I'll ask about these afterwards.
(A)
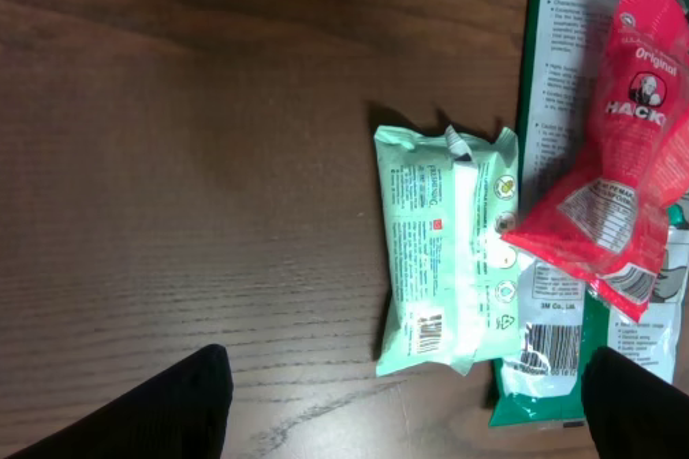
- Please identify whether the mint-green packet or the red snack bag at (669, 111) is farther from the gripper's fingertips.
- the red snack bag
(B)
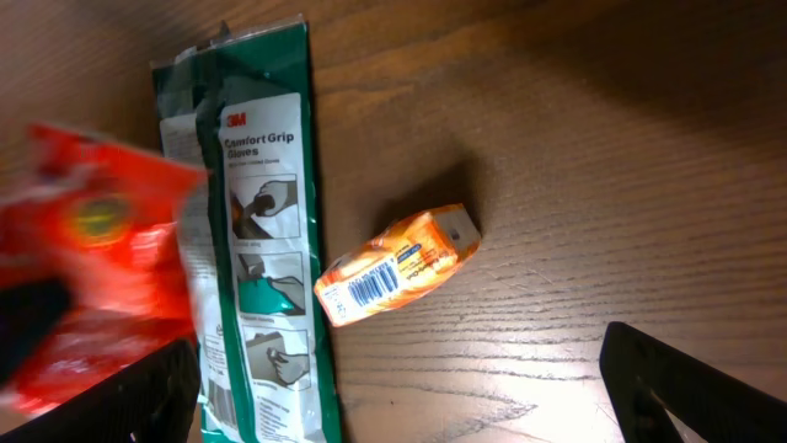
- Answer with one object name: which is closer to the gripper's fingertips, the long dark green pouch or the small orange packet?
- the small orange packet
